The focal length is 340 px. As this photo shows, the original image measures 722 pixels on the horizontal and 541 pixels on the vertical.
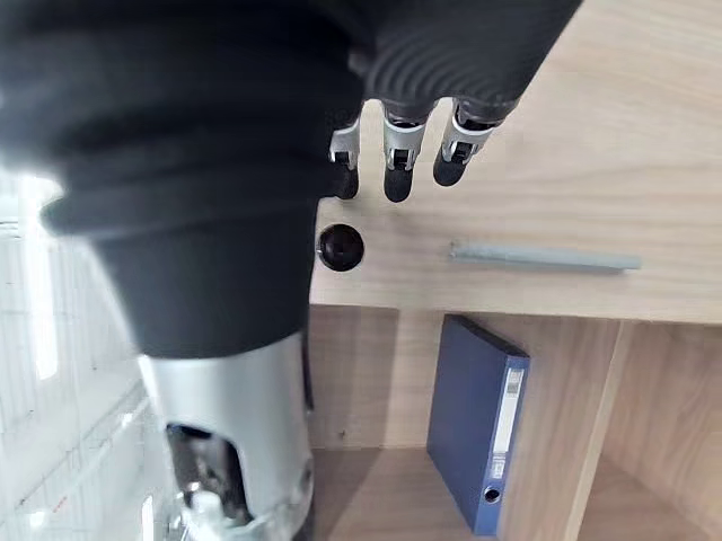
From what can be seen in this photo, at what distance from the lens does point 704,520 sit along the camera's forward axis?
526mm

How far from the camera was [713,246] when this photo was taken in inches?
12.48

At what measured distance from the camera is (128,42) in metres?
0.05

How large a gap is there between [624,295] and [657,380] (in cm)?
49.1

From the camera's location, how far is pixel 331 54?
6.1cm

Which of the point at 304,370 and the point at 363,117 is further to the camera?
the point at 363,117

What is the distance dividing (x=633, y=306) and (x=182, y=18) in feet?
1.28

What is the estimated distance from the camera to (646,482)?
0.62m

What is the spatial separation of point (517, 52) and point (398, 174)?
97 mm

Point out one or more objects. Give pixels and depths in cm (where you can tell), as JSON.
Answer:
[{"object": "grey handle", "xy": [544, 257], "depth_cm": 28.5}, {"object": "round lock", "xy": [340, 247]}]

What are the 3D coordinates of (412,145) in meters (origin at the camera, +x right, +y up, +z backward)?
(0.028, 0.062, -0.153)

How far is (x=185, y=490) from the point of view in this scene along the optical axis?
70mm

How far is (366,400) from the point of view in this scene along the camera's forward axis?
0.67 meters

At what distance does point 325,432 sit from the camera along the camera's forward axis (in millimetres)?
669

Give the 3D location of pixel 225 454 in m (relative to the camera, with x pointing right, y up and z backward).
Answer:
(-0.023, -0.032, -0.063)

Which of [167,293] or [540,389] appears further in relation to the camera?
[540,389]

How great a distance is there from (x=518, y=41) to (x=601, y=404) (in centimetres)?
39.1

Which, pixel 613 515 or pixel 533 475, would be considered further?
pixel 613 515
